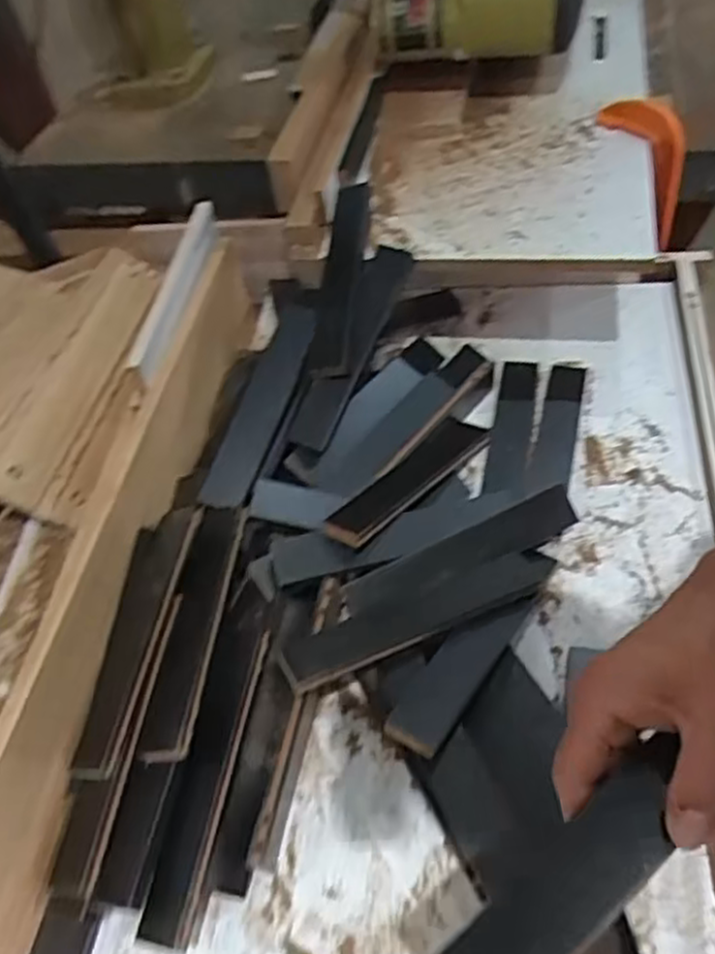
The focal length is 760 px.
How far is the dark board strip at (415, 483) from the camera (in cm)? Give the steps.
Edge pixels: (335, 539), (474, 426)
Real size ≈ 16.9 cm
Apparent size = sqrt((474 - 335)^2 + (539 - 426)^2) = 179 px
Depth = focal length * real size / apparent size = 760 * 16.9 / 179 = 71.8 cm
